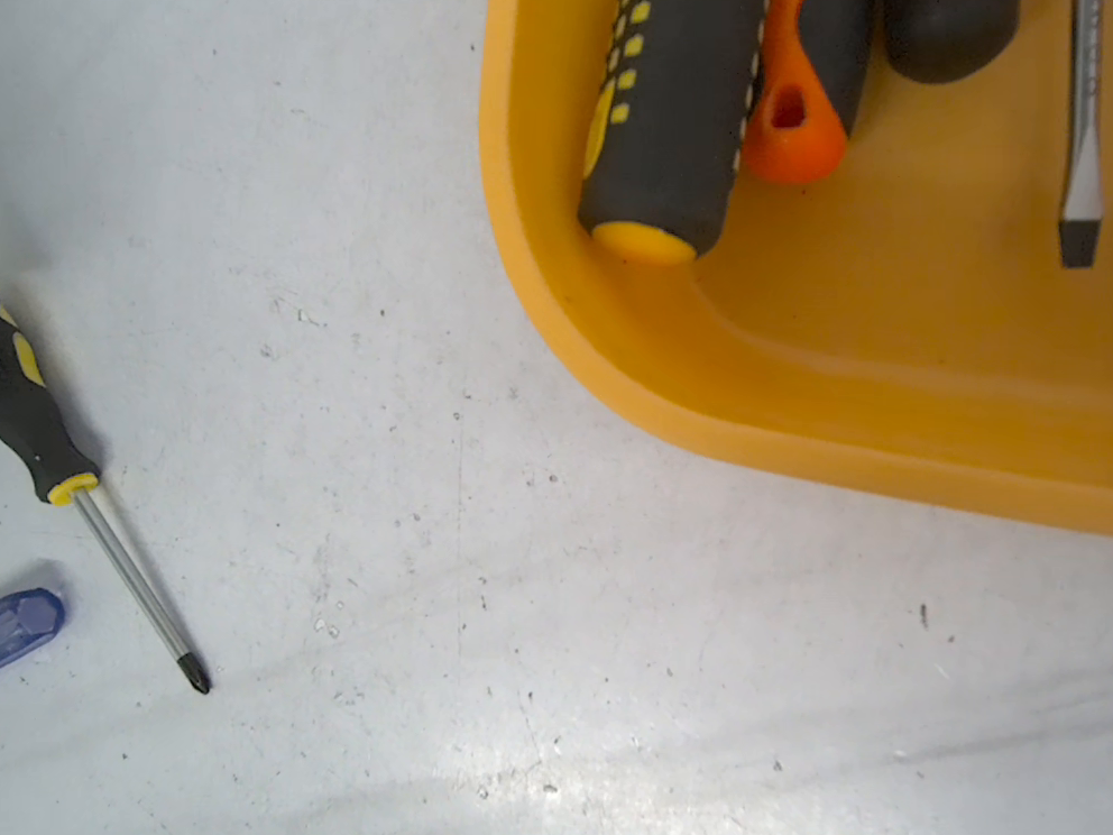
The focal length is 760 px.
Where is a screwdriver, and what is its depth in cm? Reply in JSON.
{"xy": [671, 115], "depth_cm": 12.8}
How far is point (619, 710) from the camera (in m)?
0.191
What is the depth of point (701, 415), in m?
0.114
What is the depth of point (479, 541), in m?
0.202
